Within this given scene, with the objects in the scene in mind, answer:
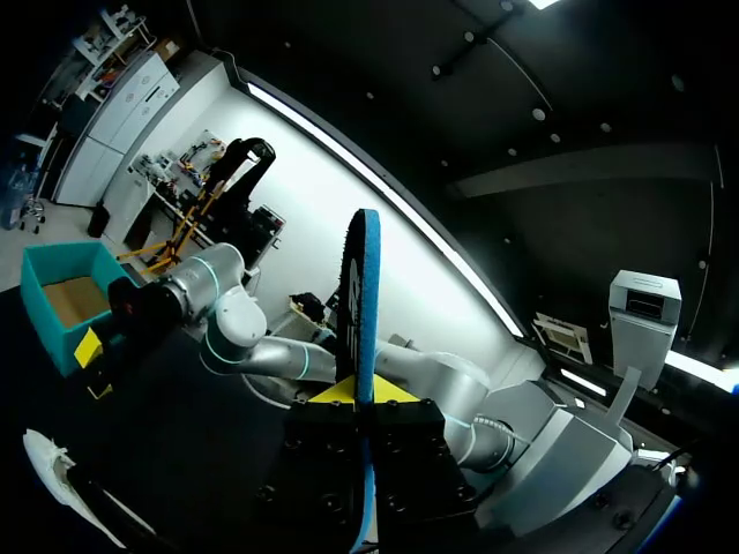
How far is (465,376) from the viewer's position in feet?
1.013

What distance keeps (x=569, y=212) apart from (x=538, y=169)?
897 mm

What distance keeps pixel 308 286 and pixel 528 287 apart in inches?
143.03

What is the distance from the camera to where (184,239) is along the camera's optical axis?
6.429 feet

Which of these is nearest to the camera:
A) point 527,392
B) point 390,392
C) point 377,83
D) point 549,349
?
point 390,392

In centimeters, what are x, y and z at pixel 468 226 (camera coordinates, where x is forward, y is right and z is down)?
(323.6, 144.3, -80.6)

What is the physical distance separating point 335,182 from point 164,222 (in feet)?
7.920

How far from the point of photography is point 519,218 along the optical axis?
2681 mm

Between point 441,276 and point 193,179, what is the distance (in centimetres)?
387.8

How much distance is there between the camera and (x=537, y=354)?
400.9cm

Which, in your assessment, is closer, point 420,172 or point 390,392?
point 390,392

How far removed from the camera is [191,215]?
2088 millimetres

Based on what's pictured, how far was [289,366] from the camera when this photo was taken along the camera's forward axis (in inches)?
17.63

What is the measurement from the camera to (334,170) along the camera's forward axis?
2.988 metres

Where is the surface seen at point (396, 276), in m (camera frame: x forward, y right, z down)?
(3.417, 0.406, -0.090)

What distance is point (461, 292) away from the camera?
381.3 cm

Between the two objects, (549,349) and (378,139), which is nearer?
(378,139)

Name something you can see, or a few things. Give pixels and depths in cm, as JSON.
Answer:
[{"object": "insole", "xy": [364, 300], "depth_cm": 9.2}]
